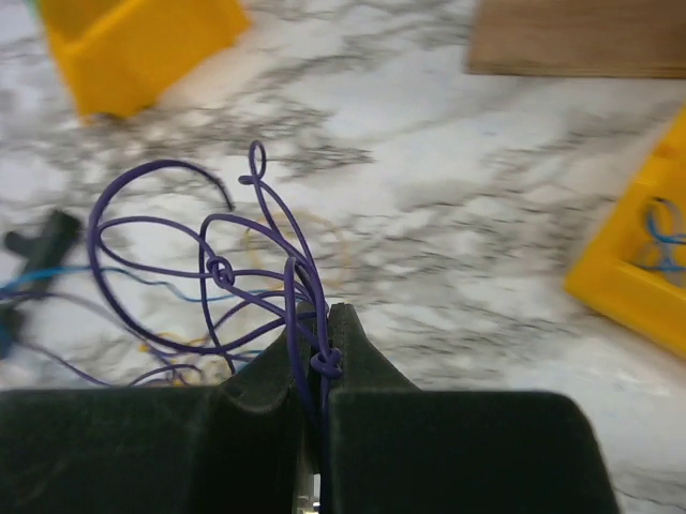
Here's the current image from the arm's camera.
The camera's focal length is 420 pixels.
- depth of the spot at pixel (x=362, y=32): 340 millimeters.
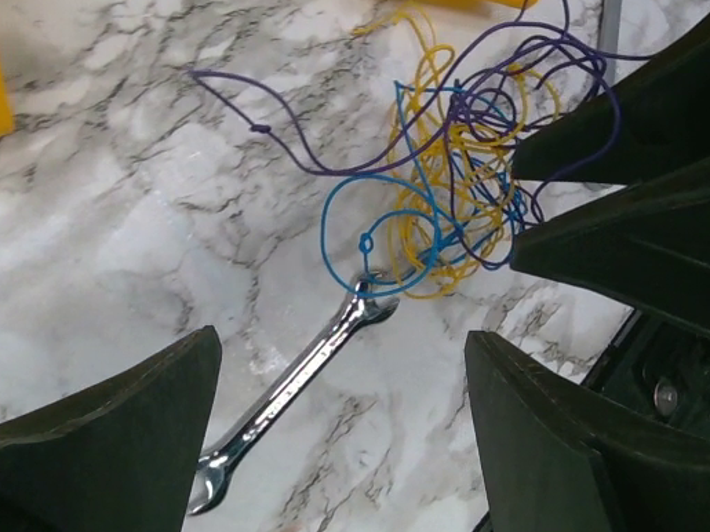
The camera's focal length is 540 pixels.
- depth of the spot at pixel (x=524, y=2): 334 millimeters.
